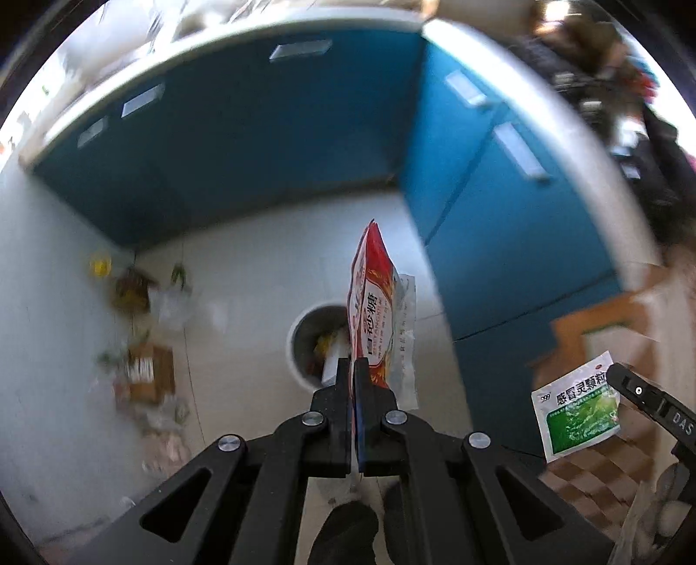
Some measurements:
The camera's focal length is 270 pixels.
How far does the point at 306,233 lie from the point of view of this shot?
1.007 m

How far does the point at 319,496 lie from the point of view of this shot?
0.710 m

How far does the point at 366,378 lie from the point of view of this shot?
0.102 m

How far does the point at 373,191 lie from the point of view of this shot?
1.072 m

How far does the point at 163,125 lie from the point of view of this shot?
0.463 m

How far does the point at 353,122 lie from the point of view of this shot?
0.673 m

